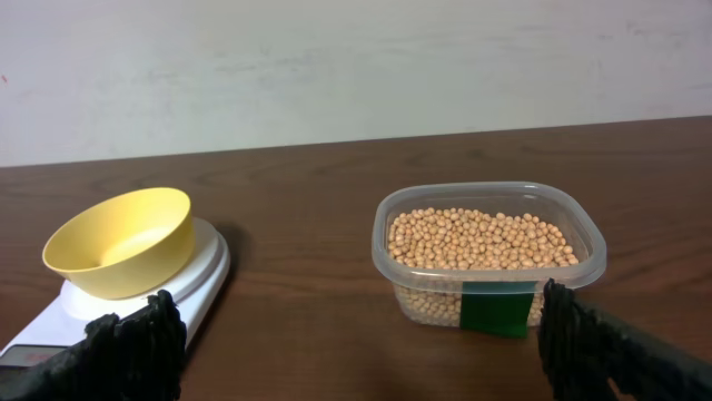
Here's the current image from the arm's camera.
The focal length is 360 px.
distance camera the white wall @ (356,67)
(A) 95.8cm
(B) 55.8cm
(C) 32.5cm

(B)

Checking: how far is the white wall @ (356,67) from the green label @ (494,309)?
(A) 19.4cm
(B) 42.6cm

(B)

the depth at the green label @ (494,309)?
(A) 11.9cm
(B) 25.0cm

(B)

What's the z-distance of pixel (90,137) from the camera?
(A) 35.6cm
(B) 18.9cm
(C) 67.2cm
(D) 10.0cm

(C)

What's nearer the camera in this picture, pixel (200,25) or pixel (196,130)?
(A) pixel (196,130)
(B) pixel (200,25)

(B)

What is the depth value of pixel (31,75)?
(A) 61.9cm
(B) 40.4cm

(A)

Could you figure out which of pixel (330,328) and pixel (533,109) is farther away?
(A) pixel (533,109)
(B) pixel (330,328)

(A)

